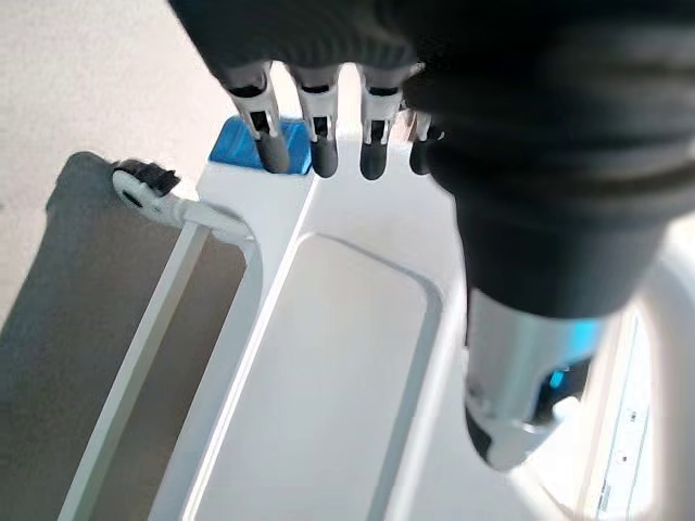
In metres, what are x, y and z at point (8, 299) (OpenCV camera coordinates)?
(-0.488, 0.027, 0.472)

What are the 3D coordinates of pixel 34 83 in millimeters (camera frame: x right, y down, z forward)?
(-439, -269, 455)

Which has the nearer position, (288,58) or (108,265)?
(288,58)

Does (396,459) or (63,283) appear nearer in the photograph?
(396,459)

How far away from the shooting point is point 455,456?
0.134 m

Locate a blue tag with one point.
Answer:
(241, 145)

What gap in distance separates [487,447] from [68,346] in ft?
2.152

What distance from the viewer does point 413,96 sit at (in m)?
0.060

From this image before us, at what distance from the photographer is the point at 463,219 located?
6.2 centimetres

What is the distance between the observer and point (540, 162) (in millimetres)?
49

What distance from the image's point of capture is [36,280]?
49.0 centimetres

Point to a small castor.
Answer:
[141,185]

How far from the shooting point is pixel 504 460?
3.43 inches

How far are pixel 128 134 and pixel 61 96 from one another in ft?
0.304

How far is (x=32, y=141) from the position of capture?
1.523 ft

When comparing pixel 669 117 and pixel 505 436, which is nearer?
pixel 669 117

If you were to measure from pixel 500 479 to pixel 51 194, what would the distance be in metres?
0.643

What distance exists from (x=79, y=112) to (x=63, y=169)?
3.50 inches

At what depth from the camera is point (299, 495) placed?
0.151 meters
